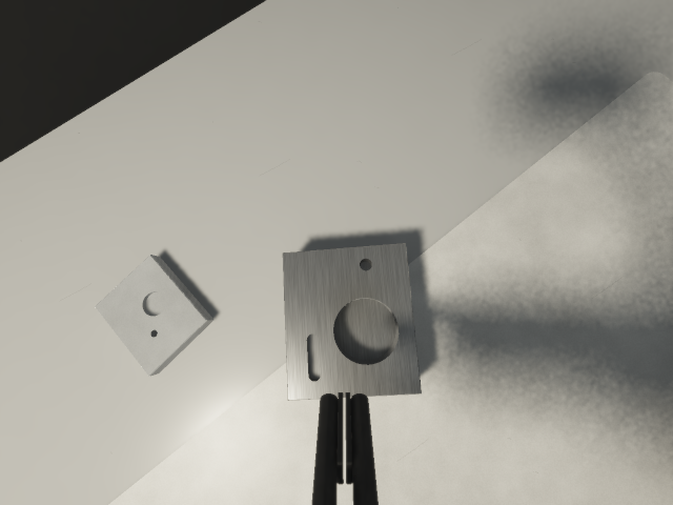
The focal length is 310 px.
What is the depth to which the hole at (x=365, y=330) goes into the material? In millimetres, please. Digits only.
15

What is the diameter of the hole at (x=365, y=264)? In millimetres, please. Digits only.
8

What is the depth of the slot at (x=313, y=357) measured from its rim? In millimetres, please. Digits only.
5

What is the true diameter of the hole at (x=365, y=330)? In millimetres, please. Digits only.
39

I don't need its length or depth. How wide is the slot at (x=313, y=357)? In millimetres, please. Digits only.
7

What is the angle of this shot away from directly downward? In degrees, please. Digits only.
11

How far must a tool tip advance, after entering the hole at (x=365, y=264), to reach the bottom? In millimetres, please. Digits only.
13

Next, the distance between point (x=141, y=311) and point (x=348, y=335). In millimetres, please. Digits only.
145

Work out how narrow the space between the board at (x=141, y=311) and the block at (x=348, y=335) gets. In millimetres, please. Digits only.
58

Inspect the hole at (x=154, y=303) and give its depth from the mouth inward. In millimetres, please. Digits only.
3

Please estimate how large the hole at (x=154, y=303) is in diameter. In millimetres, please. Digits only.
17

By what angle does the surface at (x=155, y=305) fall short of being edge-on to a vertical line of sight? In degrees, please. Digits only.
90

